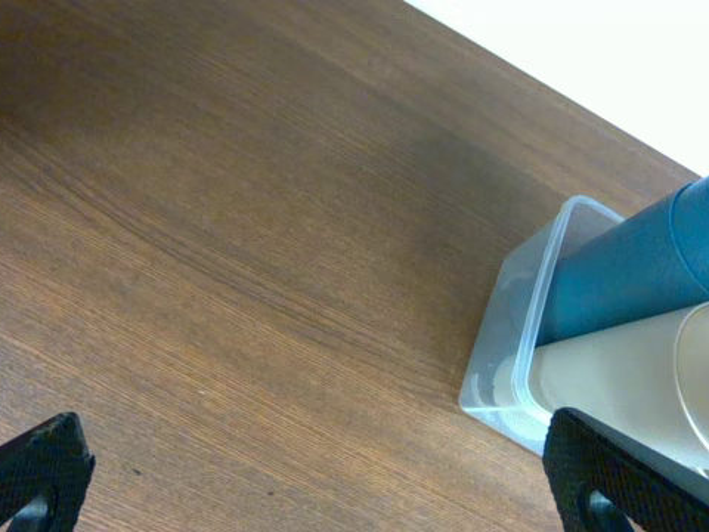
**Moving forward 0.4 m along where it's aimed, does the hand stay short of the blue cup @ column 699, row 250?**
nope

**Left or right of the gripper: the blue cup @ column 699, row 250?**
right

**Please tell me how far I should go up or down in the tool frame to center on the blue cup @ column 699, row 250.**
down by 0.037 m

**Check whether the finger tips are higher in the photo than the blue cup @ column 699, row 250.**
nope

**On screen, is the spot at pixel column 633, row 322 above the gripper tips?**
yep

